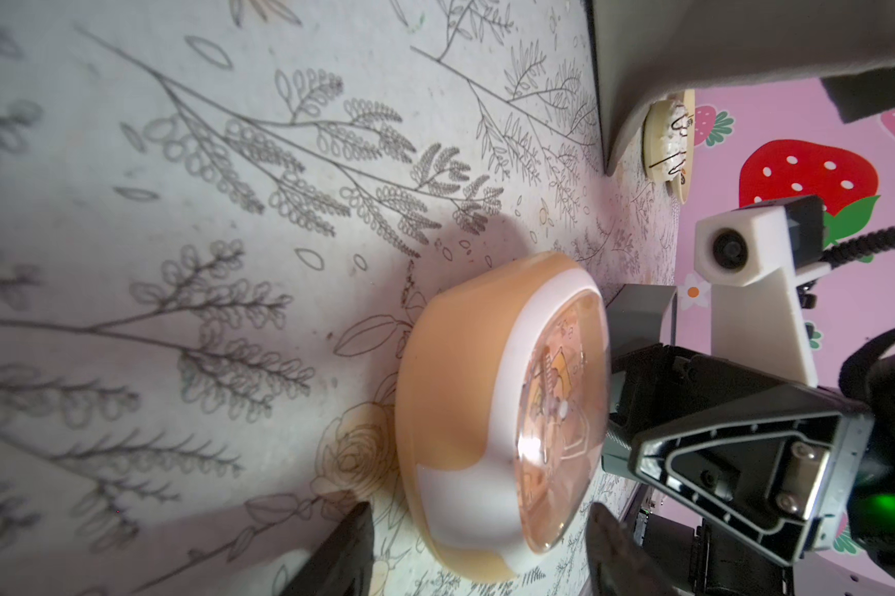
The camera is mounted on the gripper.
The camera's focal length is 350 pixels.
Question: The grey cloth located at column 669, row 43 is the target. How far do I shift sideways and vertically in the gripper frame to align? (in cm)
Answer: The gripper should go 10.6 centimetres right and 13.0 centimetres up.

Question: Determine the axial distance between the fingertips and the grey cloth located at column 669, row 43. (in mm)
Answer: It's 180 millimetres.

